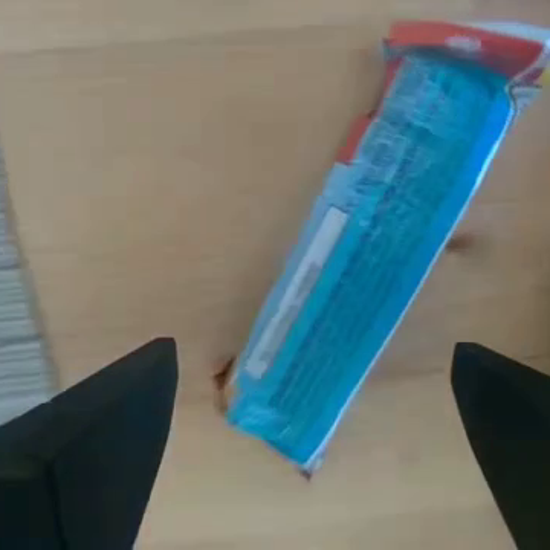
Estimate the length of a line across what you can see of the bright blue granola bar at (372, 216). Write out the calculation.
Real size ~ 3.1 cm
Edge pixels: (323, 187), (437, 256)
Apparent size = sqrt((437 - 323)**2 + (256 - 187)**2) = 133 px
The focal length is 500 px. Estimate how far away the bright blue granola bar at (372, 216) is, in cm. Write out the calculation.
Depth = focal length * real size / apparent size = 500 * 3.1 / 133 = 11.7 cm
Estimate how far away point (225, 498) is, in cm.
14.6
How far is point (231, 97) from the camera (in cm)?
12.0
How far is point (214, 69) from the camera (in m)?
0.12
